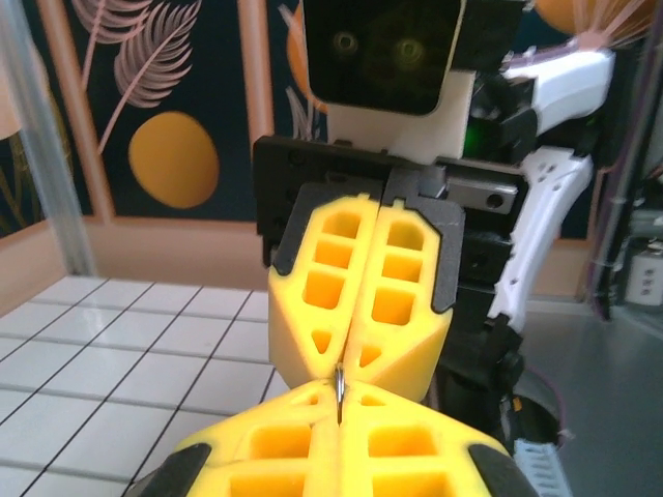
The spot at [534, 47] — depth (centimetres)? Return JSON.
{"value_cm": 59.8}
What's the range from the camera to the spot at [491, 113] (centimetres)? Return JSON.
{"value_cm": 24.4}
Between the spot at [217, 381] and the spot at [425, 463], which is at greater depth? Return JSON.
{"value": "spot at [217, 381]"}
